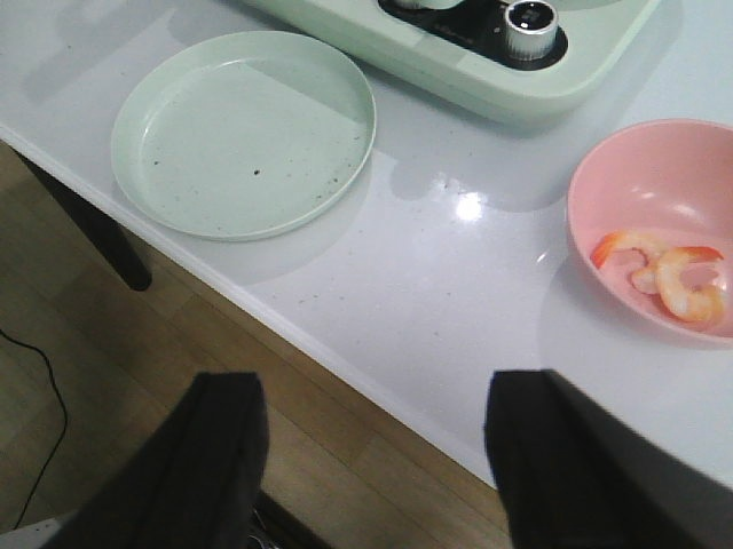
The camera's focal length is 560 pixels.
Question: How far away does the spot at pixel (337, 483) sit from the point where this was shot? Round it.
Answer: around 1.03 m

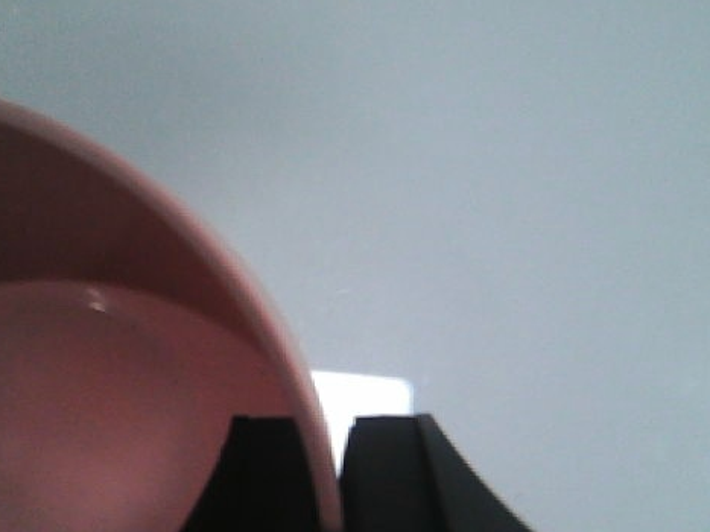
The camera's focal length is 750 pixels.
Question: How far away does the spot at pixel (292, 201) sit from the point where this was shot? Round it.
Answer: around 0.27 m

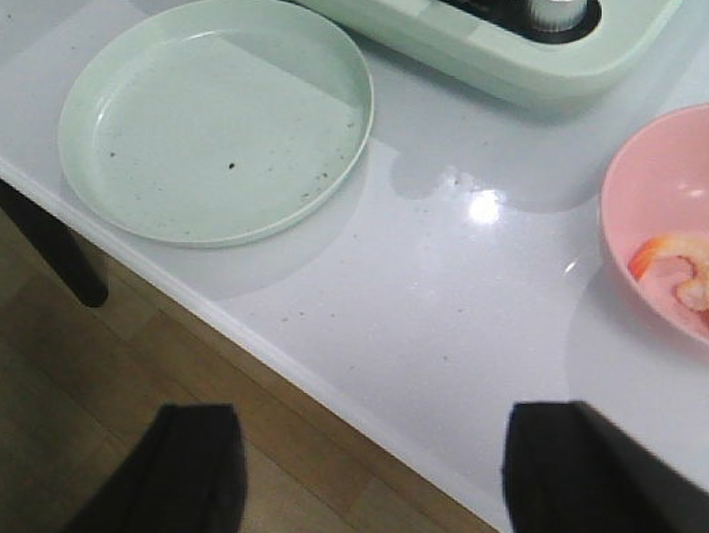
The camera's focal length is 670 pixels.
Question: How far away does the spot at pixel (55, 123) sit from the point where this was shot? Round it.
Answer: around 0.43 m

